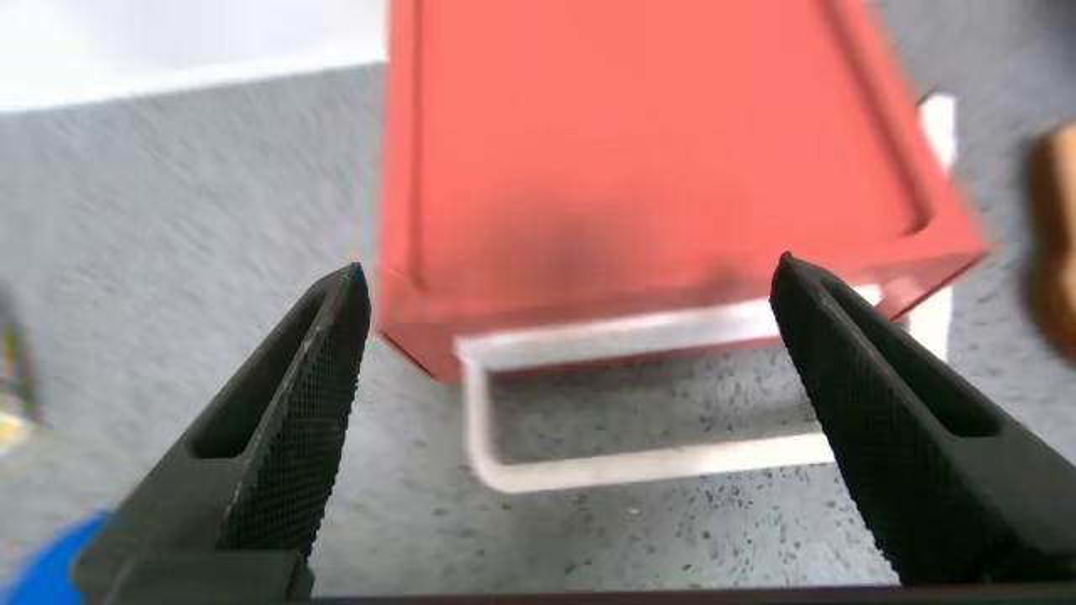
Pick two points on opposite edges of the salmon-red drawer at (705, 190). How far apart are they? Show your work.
True size ≈ 19.9 cm
Edges: (382, 190), (957, 190)
Apparent size = 957 − 382 = 575 px
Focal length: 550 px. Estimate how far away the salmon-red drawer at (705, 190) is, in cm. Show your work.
Distance = focal length × true size ÷ apparent size = 550 × 19.9 ÷ 575 = 19.0 cm
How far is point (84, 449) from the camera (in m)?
0.264
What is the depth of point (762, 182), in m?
0.191
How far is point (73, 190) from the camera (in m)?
0.340
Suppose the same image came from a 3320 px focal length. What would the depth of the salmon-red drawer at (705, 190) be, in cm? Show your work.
Distance = focal length × true size ÷ apparent size = 3320 × 19.9 ÷ 575 = 114.9 cm
